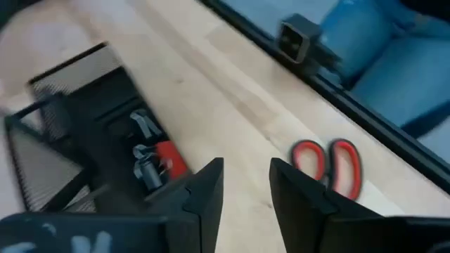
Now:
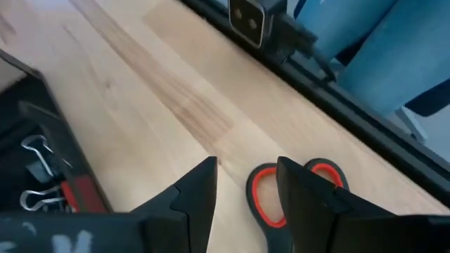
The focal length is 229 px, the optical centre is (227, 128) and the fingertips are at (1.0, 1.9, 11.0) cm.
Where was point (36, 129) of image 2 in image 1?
[140, 105]
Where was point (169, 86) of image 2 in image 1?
[229, 86]
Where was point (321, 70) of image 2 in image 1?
[340, 83]
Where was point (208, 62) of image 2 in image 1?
[257, 71]
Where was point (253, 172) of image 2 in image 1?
[292, 146]
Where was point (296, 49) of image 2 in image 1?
[323, 66]
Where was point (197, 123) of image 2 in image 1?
[251, 112]
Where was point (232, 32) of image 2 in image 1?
[275, 52]
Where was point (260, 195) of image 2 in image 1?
[298, 162]
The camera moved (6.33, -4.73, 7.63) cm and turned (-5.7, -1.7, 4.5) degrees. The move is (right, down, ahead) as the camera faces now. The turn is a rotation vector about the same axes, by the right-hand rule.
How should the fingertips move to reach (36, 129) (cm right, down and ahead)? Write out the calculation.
Same point in image 1: (140, 105)
Lens distortion: small
Corrected for the turn = (140, 105) rotated by (5.7, 1.7, -4.5) degrees = (144, 89)
Parallax in x = 144 − 36 = 108 px
Pixels from centre = 144 − 227 = -83 px
Depth = (focal length × move right − pixels from centre × move ahead) ÷ parallax = (229 × 6.33 − (-83) × 7.63) ÷ 108 = (1449.57 − (-633.29)) ÷ 108 = 2082.86 ÷ 108 = 19.3 cm
Right of the camera ≈ -16.4 cm
Down from the camera ≈ 0.1 cm
Offset = (right, down, depth) − fingertips = (-16.4, 0.1, 19.3) − (1.0, 1.9, 11.0) = (-17.4, -1.8, 8.3) cm
Would the fingertips close on that exact spot? no
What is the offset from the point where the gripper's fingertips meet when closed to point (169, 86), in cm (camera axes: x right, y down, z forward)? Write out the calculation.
Same point in image 1: (229, 86)
Lens distortion: small
Corrected for the turn = (229, 86) rotated by (5.7, 1.7, -4.5) degrees = (232, 62)
Parallax in x = 232 − 169 = 63 px
Pixels from centre = 232 − 227 = 5 px
Depth = (focal length × move right − pixels from centre × move ahead) ÷ parallax = (229 × 6.33 − 5 × 7.63) ÷ 63 = (1449.57 − 38.15) ÷ 63 = 1411.42 ÷ 63 = 22.4 cm
Right of the camera = (x − centre x) × depth ÷ focal length = (169 − 227) × 22.4 ÷ 229 = -5.7 cm
Down from the camera = (y − centre y) × depth ÷ focal length = (86 − 128) × 22.4 ÷ 229 = -4.1 cm
Offset = (right, down, depth) − fingertips = (-5.7, -4.1, 22.4) − (1.0, 1.9, 11.0) = (-6.7, -6.0, 11.4) cm
Would the fingertips close on that exact spot? no
